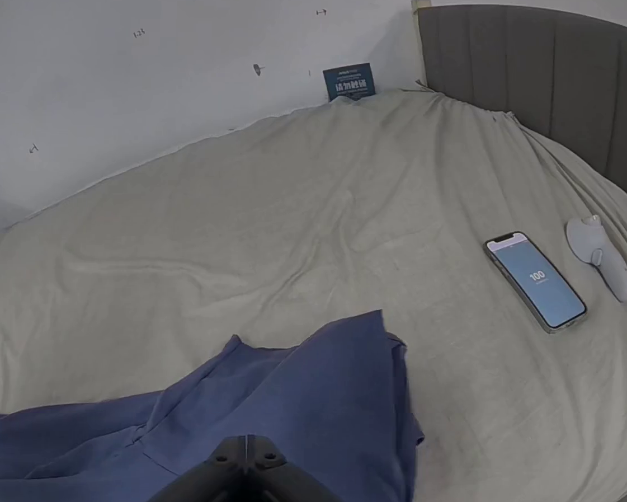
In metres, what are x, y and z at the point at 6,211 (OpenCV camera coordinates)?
(-1.457, -0.276, 1.048)

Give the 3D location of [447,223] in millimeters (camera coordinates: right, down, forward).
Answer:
(185, -43, 423)

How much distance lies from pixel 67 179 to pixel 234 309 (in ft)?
4.040

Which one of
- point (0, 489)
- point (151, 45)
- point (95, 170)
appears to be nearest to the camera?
point (0, 489)

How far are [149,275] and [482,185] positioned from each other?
1.798ft

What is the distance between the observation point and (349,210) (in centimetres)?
48.0

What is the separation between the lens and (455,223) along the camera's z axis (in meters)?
0.419

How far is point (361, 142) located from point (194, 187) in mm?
377

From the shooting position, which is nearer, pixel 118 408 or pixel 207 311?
pixel 118 408

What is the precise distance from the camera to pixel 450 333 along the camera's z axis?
11.74 inches

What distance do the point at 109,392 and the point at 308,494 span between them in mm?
342

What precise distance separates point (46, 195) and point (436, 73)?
1.619 metres

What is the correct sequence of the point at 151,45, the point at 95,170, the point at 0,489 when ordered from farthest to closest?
1. the point at 95,170
2. the point at 151,45
3. the point at 0,489

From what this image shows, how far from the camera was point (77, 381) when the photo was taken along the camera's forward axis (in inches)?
11.93

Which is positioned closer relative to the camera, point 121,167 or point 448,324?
point 448,324

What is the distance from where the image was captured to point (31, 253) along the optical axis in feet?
2.126

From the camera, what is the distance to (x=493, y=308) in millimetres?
310

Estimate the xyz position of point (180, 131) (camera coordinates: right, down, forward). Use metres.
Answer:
(-0.474, -0.468, 1.085)

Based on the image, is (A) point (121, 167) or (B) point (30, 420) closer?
(B) point (30, 420)

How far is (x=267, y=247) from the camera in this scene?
0.446 meters

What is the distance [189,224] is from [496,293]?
1.600 feet

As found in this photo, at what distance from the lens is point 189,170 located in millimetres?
767

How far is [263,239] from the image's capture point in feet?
1.512
